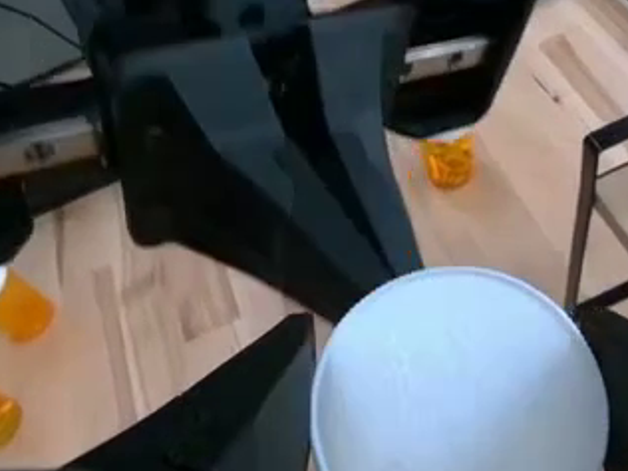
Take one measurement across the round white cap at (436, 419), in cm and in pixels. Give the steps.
Real size ≈ 4.2 cm
Edges: (313, 419), (607, 419)
Apparent size = 607 - 313 = 294 px
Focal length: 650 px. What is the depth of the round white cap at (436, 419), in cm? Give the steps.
Distance = focal length × real size / apparent size = 650 × 4.2 / 294 = 9.3 cm
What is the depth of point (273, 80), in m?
0.155
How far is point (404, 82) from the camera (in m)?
0.167
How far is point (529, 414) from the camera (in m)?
0.091
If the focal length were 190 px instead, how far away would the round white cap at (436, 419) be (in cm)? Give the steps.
Distance = focal length × real size / apparent size = 190 × 4.2 / 294 = 2.7 cm
